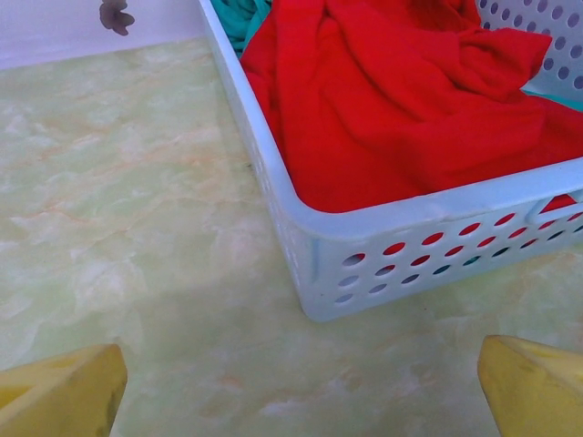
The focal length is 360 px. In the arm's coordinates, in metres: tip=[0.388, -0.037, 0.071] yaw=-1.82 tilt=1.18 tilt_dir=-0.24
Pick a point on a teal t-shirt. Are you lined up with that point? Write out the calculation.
Teal t-shirt: pixel (241, 18)
Spot straight below the gripper: (305, 417)
Offset right in the image ~ -0.045 m
Offset up in the image ~ 0.290 m
Image right, in the arm's axes = (cos(yaw), sin(yaw)) = (cos(-1.82), sin(-1.82)) = (-0.247, -0.969)
Image up, in the arm's axes = (-sin(yaw), cos(yaw)) = (0.969, -0.247)
Move = offset right * image right + offset up * image up = -0.045 * (-0.247, -0.969) + 0.290 * (0.969, -0.247) = (0.292, -0.028) m
New position = tip + move = (0.388, -0.037) + (0.292, -0.028) = (0.680, -0.065) m
Length of the move = sqrt(0.292**2 + (-0.028)**2) = 0.293 m
Lined up (within 0.02 m)? 0.293 >= 0.02, so no
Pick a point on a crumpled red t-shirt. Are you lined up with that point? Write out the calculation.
Crumpled red t-shirt: pixel (401, 109)
Spot straight below the gripper: (305, 417)
Offset right in the image ~ 0.062 m
Offset up in the image ~ 0.153 m
Image right, in the arm's axes = (cos(yaw), sin(yaw)) = (cos(-1.82), sin(-1.82)) = (-0.247, -0.969)
Image up, in the arm's axes = (-sin(yaw), cos(yaw)) = (0.969, -0.247)
Move = offset right * image right + offset up * image up = 0.062 * (-0.247, -0.969) + 0.153 * (0.969, -0.247) = (0.133, -0.098) m
New position = tip + move = (0.388, -0.037) + (0.133, -0.098) = (0.521, -0.135) m
Length of the move = sqrt(0.133**2 + (-0.098)**2) = 0.165 m
Lined up (within 0.02 m)? 0.165 >= 0.02, so no
